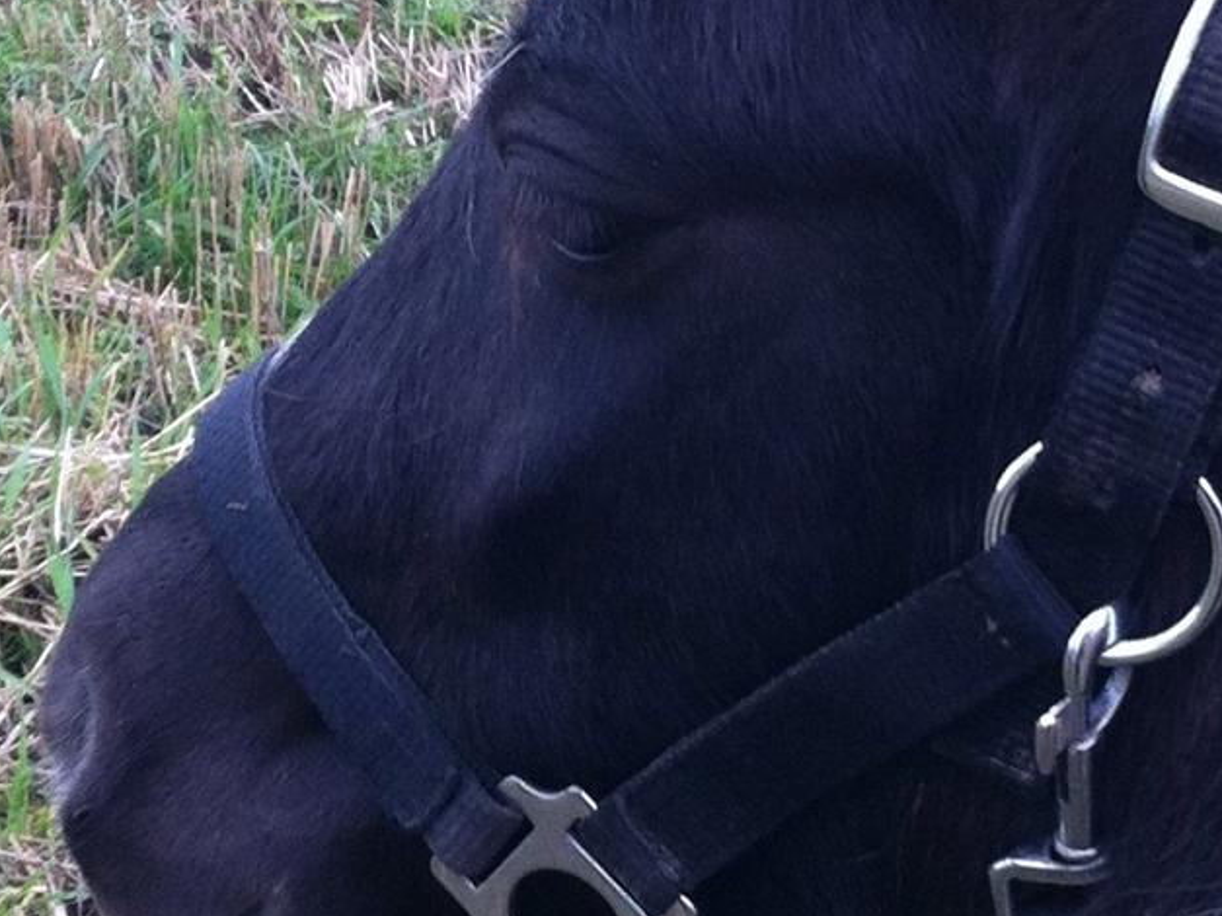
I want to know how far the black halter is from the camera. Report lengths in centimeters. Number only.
79.1
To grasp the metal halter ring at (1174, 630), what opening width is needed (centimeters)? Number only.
4.9
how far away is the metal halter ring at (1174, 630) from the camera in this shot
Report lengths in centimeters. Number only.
78.9
